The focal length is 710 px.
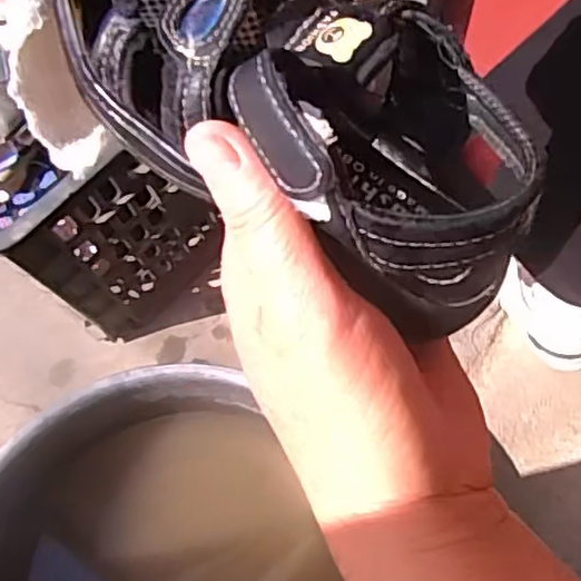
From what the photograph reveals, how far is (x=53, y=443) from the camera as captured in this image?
0.626 m

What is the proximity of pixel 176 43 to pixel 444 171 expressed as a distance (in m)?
0.086

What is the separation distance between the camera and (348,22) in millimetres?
177

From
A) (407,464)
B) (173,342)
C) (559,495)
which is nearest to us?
(407,464)

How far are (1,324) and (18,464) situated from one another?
206 millimetres

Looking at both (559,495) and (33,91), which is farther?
(559,495)

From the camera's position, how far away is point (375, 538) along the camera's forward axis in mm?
178

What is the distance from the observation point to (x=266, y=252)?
0.178 metres

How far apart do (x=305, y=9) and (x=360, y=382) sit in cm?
9.8

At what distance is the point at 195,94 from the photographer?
181mm

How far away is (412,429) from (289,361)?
0.034 m

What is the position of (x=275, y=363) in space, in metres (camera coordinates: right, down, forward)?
(-0.004, 0.018, 0.180)

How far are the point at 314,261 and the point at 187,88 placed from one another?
55 mm

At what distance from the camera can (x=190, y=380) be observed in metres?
0.629

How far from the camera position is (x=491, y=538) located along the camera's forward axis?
0.184 metres

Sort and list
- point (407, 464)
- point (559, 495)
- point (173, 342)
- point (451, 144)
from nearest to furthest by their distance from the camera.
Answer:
point (407, 464)
point (451, 144)
point (559, 495)
point (173, 342)

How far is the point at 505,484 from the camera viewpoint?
26.86 inches

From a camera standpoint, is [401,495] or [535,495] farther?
[535,495]

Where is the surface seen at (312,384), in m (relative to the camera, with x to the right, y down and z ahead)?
(0.005, 0.023, 0.175)

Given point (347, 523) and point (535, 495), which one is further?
point (535, 495)

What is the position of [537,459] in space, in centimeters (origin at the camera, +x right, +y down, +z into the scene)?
(24.1, 16.4, 69.0)

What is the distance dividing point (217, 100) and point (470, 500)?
4.85 inches

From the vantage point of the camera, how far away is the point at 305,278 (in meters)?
0.175
